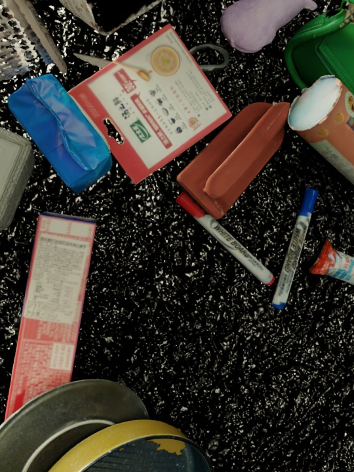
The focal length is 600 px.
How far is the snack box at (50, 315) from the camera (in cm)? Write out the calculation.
Opposite edges: (47, 212), (13, 413)
Real size: about 20.2 cm
Apparent size = sqrt((47 - 13)^2 + (413 - 212)^2) = 204 px
Distance = focal length * real size / apparent size = 600 * 20.2 / 204 = 59.4 cm
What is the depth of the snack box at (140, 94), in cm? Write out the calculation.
Opposite edges: (103, 139), (202, 71)
Real size: about 12.4 cm
Apparent size = sqrt((202 - 103)^2 + (139 - 71)^2) = 120 px
Distance = focal length * real size / apparent size = 600 * 12.4 / 120 = 62.0 cm
